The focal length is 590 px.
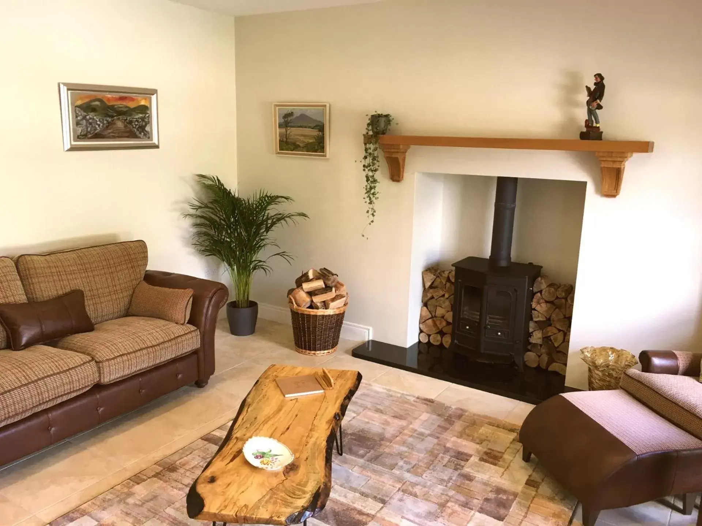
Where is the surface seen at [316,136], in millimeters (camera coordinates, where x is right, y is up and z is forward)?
(-272, 984, 4590)

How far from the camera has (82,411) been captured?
304 centimetres

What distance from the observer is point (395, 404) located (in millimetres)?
3623

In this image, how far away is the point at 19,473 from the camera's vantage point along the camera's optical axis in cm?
285

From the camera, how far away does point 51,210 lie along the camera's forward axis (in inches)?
149

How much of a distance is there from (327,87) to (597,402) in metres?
2.94

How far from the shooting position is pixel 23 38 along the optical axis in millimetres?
3490

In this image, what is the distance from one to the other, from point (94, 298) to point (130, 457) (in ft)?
3.63

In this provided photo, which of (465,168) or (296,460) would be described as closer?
(296,460)

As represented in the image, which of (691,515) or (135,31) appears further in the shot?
(135,31)

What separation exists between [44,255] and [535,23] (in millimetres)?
3286

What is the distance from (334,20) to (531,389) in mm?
2950

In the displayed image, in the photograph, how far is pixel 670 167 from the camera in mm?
3338

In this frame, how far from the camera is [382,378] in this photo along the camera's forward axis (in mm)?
4012

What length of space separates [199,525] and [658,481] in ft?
6.38

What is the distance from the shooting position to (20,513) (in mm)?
2561

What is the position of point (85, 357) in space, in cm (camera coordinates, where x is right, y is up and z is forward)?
(-137, -49, 304)

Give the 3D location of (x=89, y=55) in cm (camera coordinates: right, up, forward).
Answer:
(-172, 136, 387)

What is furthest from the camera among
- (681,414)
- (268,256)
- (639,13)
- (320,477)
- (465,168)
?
(268,256)

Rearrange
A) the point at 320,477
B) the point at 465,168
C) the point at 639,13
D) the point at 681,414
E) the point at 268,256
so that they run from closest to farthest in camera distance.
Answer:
the point at 320,477
the point at 681,414
the point at 639,13
the point at 465,168
the point at 268,256

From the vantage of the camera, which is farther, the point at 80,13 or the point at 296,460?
the point at 80,13

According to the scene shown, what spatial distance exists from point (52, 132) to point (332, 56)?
6.60 feet

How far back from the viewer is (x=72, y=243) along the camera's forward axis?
3.94 metres
